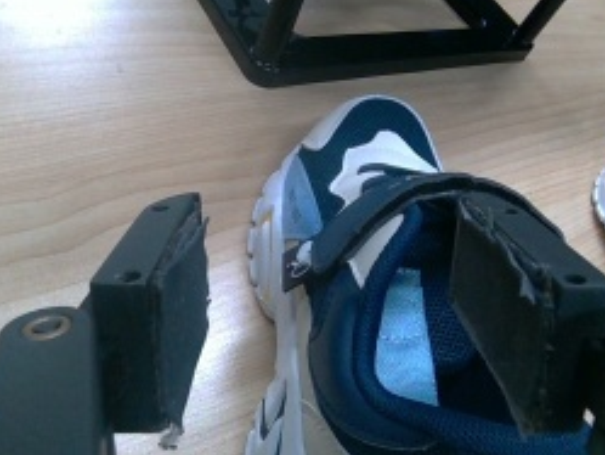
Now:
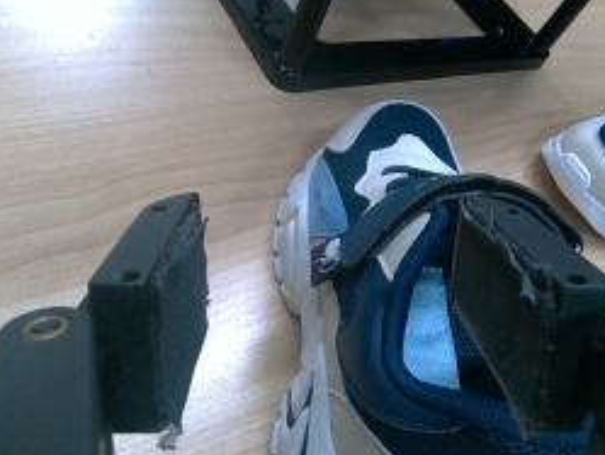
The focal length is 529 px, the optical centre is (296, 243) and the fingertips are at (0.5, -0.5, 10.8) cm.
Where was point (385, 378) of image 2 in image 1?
[355, 391]
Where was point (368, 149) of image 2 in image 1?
[344, 147]
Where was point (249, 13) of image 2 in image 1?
[223, 6]
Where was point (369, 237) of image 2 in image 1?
[341, 240]
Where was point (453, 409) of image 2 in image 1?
[424, 426]
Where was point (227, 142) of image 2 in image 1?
[200, 140]
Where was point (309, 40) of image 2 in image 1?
[286, 33]
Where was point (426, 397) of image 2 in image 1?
[397, 412]
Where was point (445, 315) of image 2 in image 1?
[423, 319]
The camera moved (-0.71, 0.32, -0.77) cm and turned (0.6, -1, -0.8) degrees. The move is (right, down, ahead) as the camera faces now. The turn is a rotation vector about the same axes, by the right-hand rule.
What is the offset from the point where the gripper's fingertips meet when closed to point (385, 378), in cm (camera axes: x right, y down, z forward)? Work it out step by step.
Match in image 1: (355, 391)
Lens distortion: small
Without the rotation = (355, 391) rotated by (-0.6, 1, 0.8) degrees = (362, 398)
Parallax in x = 362 - 385 = -23 px
Pixels from centre = 362 - 296 = 66 px
Depth = (focal length × move right - pixels from centre × move ahead) / parallax = (529 × (-0.71) - 66 × (-0.77)) / (-23) = (-375.59 - (-50.82)) / (-23) = -324.77 / (-23) = 14.1 cm
Right of the camera = (x - centre x) × depth / focal length = (385 - 296) × 14.1 / 529 = 2.4 cm
Down from the camera = (y - centre y) × depth / focal length = (378 - 243) × 14.1 / 529 = 3.6 cm
Offset = (right, down, depth) - fingertips = (2.4, 3.6, 14.1) - (0.5, -0.5, 10.8) = (1.9, 4.1, 3.3) cm
Between the fingers? no
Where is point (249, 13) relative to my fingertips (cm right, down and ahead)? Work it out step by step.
Match in image 1: (223, 6)
Lens distortion: small
Without the rotation = (223, 6) rotated by (-0.6, 1, 0.8) degrees = (236, 12)
Parallax in x = 236 - 249 = -13 px
Pixels from centre = 236 - 296 = -60 px
Depth = (focal length × move right - pixels from centre × move ahead) / parallax = (529 × (-0.71) - (-60) × (-0.77)) / (-13) = (-375.59 - 46.2) / (-13) = -421.79 / (-13) = 32.4 cm
Right of the camera = (x - centre x) × depth / focal length = (249 - 296) × 32.4 / 529 = -2.9 cm
Down from the camera = (y - centre y) × depth / focal length = (13 - 243) × 32.4 / 529 = -14.1 cm
Offset = (right, down, depth) - fingertips = (-2.9, -14.1, 32.4) - (0.5, -0.5, 10.8) = (-3.4, -13.6, 21.6) cm
Between the fingers? no
